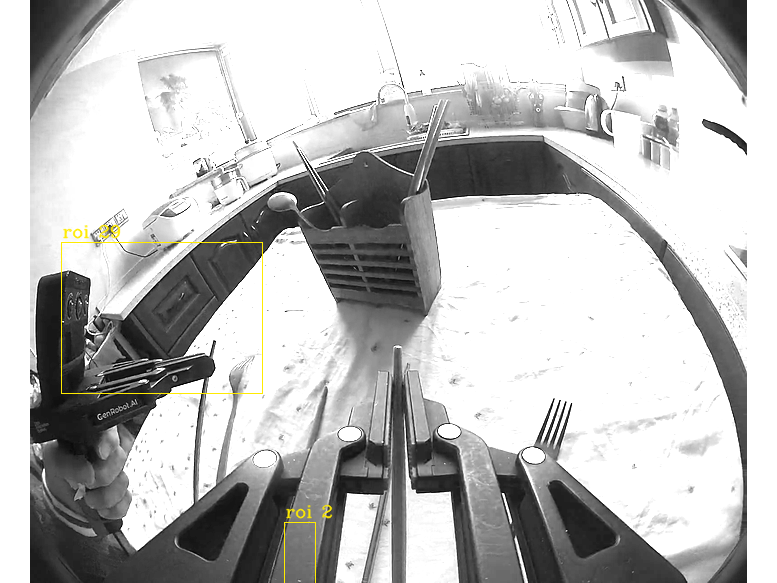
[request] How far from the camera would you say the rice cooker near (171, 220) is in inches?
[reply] About 36.4 inches
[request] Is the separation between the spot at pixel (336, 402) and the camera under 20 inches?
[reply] Yes
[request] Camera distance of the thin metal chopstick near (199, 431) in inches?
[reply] About 10.1 inches
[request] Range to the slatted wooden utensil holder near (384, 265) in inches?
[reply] About 11.8 inches
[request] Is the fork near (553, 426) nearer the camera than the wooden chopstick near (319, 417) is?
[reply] Yes
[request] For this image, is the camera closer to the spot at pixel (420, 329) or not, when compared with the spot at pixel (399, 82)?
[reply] Yes
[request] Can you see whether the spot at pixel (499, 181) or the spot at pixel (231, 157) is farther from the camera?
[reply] The spot at pixel (231, 157)
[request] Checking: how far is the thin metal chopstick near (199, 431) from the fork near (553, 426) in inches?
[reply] About 15.2 inches
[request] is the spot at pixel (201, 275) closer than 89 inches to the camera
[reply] Yes
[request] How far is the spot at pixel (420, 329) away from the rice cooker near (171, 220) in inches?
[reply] About 51.3 inches
